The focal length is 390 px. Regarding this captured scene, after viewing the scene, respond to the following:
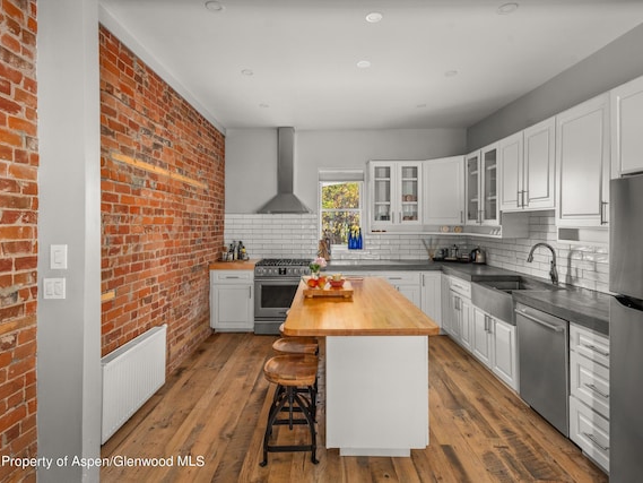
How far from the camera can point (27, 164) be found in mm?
1956

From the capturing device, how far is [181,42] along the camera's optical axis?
3.01 meters

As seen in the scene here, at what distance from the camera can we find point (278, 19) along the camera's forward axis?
8.80ft

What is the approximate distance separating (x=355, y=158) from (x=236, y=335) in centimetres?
299

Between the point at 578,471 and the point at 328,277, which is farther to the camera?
the point at 328,277

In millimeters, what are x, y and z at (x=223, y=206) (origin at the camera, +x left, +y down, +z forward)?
(1441, -513, 5708)

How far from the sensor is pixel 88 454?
206 cm

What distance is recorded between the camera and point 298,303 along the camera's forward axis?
2.79 meters

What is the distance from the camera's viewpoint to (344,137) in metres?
5.77

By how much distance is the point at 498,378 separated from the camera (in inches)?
140

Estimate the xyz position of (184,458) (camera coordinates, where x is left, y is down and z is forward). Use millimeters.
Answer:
(841, 1333, 2394)

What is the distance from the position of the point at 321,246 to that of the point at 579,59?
11.7 ft

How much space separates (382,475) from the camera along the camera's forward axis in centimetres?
223

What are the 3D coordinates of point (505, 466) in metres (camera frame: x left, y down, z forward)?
(-1.09, 1.33, 2.32)

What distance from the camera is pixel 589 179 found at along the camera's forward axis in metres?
2.75

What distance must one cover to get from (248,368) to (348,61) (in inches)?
120

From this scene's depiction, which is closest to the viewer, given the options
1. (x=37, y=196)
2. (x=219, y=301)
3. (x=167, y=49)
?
(x=37, y=196)

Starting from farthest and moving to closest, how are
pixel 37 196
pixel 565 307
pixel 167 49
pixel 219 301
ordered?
1. pixel 219 301
2. pixel 167 49
3. pixel 565 307
4. pixel 37 196

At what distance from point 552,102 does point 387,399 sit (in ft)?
10.5

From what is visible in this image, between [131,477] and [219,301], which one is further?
[219,301]

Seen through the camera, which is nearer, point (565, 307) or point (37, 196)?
point (37, 196)

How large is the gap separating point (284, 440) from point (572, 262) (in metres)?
2.83

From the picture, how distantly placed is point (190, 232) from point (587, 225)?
12.0 ft
